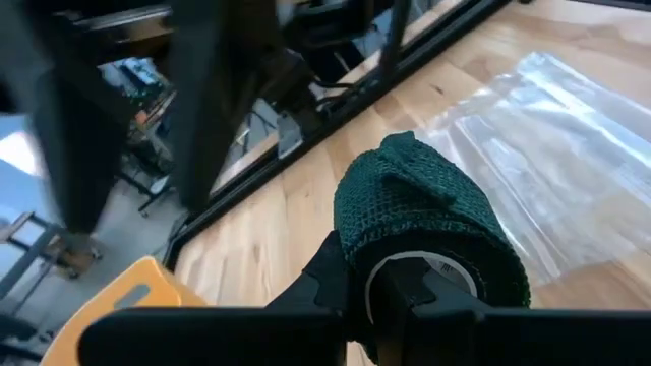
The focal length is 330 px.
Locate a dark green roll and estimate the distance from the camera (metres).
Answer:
(427,220), 0.085 metres

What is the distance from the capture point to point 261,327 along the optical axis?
34 millimetres

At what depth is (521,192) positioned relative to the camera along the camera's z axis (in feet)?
0.90

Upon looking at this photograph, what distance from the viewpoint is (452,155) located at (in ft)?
1.15

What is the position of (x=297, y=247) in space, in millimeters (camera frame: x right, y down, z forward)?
(-39, 77, 416)

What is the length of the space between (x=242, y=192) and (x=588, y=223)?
0.51 meters

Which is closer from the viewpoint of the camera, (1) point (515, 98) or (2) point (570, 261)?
(2) point (570, 261)

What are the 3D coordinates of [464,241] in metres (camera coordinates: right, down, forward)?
(0.035, 0.014, 0.086)

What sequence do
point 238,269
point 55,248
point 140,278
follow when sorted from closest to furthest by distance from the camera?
point 140,278 < point 238,269 < point 55,248

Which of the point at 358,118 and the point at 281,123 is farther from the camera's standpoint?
the point at 281,123

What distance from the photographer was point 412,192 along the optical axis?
95 millimetres

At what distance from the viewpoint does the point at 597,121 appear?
0.27 metres

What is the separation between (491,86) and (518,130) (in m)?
0.09

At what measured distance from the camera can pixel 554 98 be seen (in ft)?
1.03

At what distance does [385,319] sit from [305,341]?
47 millimetres

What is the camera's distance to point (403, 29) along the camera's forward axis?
1.563 ft

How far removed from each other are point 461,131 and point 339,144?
198mm

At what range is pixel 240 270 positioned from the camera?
18.28 inches
